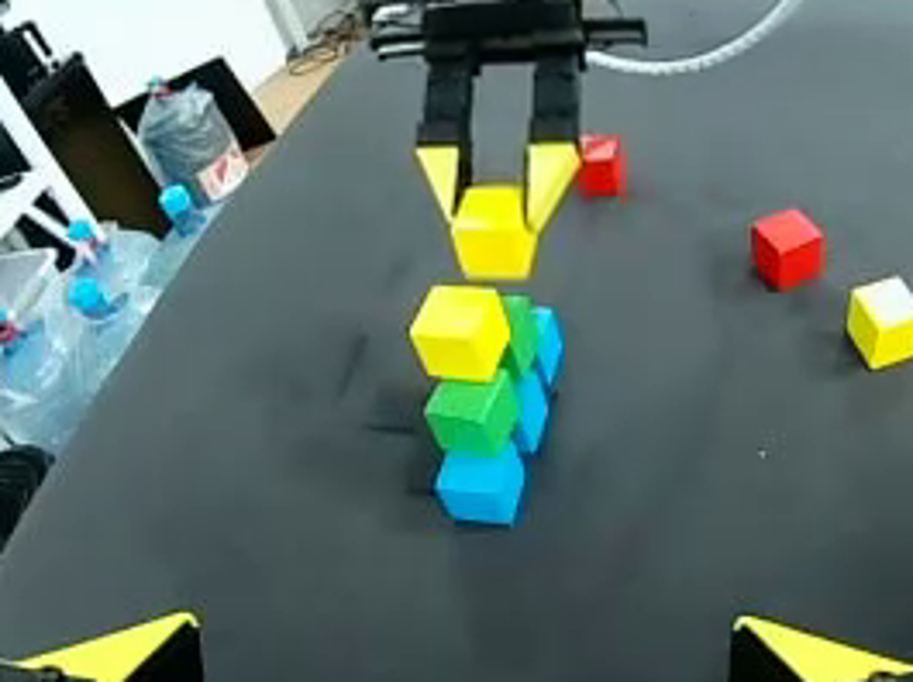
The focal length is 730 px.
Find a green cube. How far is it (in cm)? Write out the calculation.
Position in the image: (470, 415)
Opposite edges: (428, 411), (518, 411)
Span in pixels = 518 - 428 = 90 px
True span ≈ 4.0 cm
Depth = focal length × true span / span in pixels = 730 × 4.0 / 90 = 32.4 cm
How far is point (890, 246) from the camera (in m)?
0.377
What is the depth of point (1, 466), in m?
1.116
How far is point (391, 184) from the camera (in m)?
0.571
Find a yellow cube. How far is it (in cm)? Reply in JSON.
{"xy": [883, 311], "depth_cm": 31.2}
